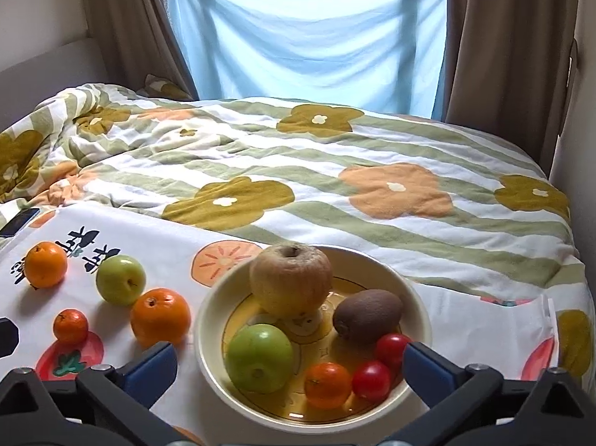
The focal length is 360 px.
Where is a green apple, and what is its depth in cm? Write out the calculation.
Location: (258, 356)
Opposite edges: (225, 358), (293, 358)
Apparent size = 293 - 225 = 68 px
Actual size ≈ 5.1 cm
Depth = focal length · actual size / apparent size = 360 · 5.1 / 68 = 27.0 cm
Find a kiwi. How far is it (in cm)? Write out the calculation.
Location: (367, 315)
Opposite edges: (357, 293), (379, 337)
Apparent size = √((379 - 357)² + (337 - 293)²) = 49 px
Actual size ≈ 4.2 cm
Depth = focal length · actual size / apparent size = 360 · 4.2 / 49 = 30.9 cm
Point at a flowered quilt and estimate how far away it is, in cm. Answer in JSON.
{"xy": [450, 206], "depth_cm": 78.6}
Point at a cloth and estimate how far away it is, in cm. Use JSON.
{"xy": [359, 39], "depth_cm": 130.4}
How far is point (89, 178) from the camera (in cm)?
99.7
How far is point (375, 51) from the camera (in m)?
1.32
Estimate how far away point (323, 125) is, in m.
1.13
